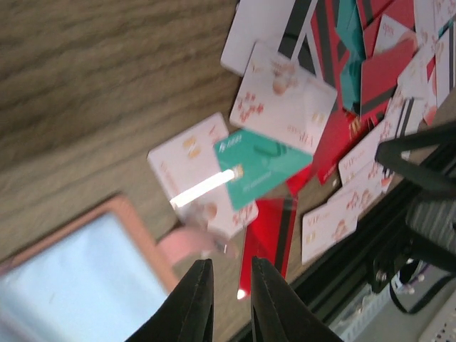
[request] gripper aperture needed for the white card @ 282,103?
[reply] 5.5cm
